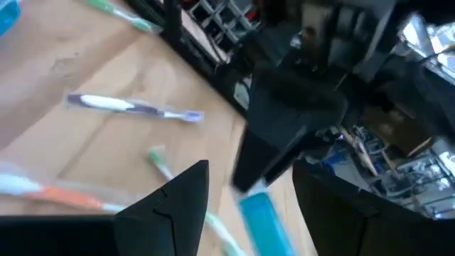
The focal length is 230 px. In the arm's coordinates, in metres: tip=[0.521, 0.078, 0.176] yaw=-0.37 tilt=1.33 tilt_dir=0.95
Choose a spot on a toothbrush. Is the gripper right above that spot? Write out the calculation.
Toothbrush: at (151, 27)
Spot straight below the gripper: below the picture
Offset right in the picture ≈ -0.075 m
Offset up in the picture ≈ 0.350 m
Picture right, in the arm's axes = (cos(yaw), sin(yaw)) = (cos(-0.37), sin(-0.37)) = (0.932, -0.362)
Picture up, in the arm's axes = (-sin(yaw), cos(yaw)) = (0.362, 0.932)
Move = offset right × picture right + offset up × picture up = -0.075 × (0.932, -0.362) + 0.350 × (0.362, 0.932) = (0.057, 0.353) m
New position = tip + move = (0.521, 0.078) + (0.057, 0.353) = (0.578, 0.431) m
Length of the move = √(0.057² + 0.353²) = 0.358 m
Lined up (within 0.02 m)? 0.358 ≥ 0.02, so no
